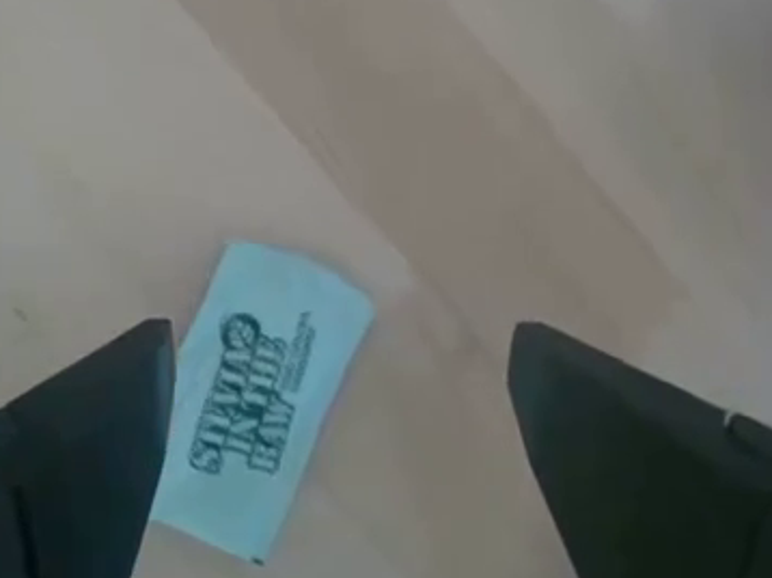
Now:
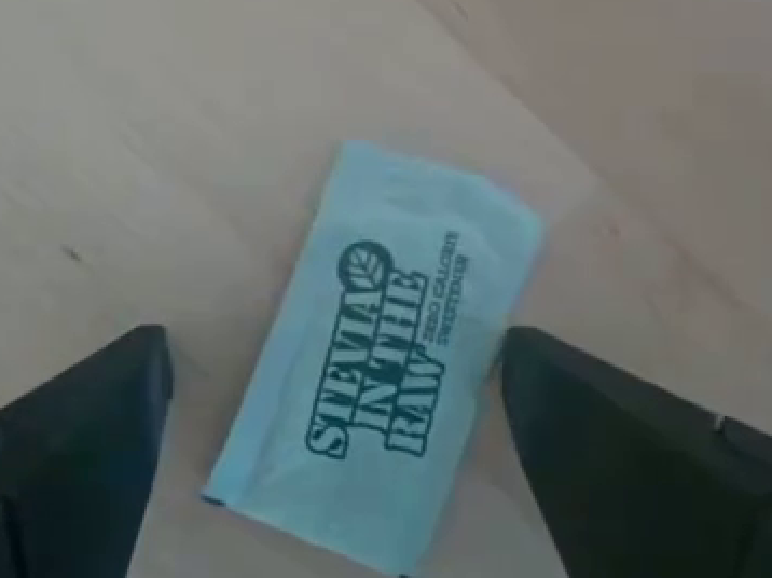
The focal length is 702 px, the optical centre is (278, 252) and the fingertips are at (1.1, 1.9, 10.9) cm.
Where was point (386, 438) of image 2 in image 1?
[249, 459]
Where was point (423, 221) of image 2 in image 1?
[286, 301]
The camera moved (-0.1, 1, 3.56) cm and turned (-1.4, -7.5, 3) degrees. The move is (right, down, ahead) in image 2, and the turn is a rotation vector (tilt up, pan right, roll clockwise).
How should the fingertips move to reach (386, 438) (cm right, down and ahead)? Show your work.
In image 1: (249, 459)
Lens distortion: small
Corrected for the turn = (249, 459) rotated by (1.4, 7.5, -3) degrees = (351, 440)
Disparity in x = 351 − 386 = -35 px
Pixels from centre = 351 − 278 = 73 px
Depth = (focal length × move right − pixels from centre × move ahead) ÷ disparity = (702 × (-0.1) − 73 × 3.56) ÷ (-35) = (-70.2 − 259.88) ÷ (-35) = -330.08 ÷ (-35) = 9.4 cm
Right of the camera = (x − centre x) × depth ÷ focal length = (386 − 278) × 9.4 ÷ 702 = 1.4 cm
Down from the camera = (y − centre y) × depth ÷ focal length = (438 − 252) × 9.4 ÷ 702 = 2.5 cm
Offset = (right, down, depth) − fingertips = (1.4, 2.5, 9.4) − (1.1, 1.9, 10.9) = (0.3, 0.6, -1.5) cm
Between the fingers? yes
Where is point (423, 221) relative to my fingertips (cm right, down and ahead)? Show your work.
In image 1: (286, 301)
Lens distortion: small
Corrected for the turn = (286, 301) rotated by (1.4, 7.5, -3) degrees = (381, 281)
Disparity in y = 281 − 221 = 60 px
Pixels from centre = 281 − 252 = 29 px
Depth = (focal length × move down − pixels from centre × move ahead) ÷ disparity = (702 × 1 − 29 × 3.56) ÷ 60 = (702 − 103.24) ÷ 60 = 598.76 ÷ 60 = 10.0 cm
Right of the camera = (x − centre x) × depth ÷ focal length = (423 − 278) × 10.0 ÷ 702 = 2.1 cm
Down from the camera = (y − centre y) × depth ÷ focal length = (221 − 252) × 10.0 ÷ 702 = -0.4 cm
Offset = (right, down, depth) − fingertips = (2.1, -0.4, 10.0) − (1.1, 1.9, 10.9) = (1.0, -2.3, -0.9) cm
Between the fingers? no
